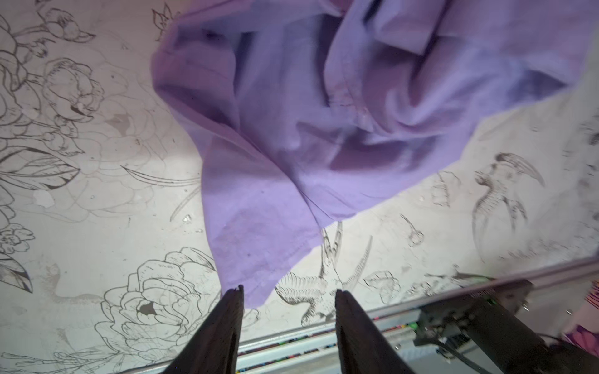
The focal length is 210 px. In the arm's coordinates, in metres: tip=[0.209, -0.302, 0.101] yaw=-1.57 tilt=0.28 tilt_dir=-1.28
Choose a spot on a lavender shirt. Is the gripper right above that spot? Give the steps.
Lavender shirt: pixel (325, 99)
Where the gripper would land: (265, 215)
Gap right in the picture ~ 0.048 m
Gap up in the picture ~ 0.078 m
Picture right, in the arm's axes = (cos(yaw), sin(yaw)) = (cos(-1.57), sin(-1.57)) = (0.001, -1.000)
Picture up, in the arm's axes = (-sin(yaw), cos(yaw)) = (1.000, 0.001)
Move = gap right * picture right + gap up * picture up = 0.048 * (0.001, -1.000) + 0.078 * (1.000, 0.001) = (0.078, -0.048) m
New position = tip + move = (0.209, -0.302) + (0.078, -0.048) = (0.287, -0.350) m
Distance to move = sqrt(0.078**2 + (-0.048)**2) = 0.092 m
Lined up (within 0.02 m)? 0.092 >= 0.02, so no
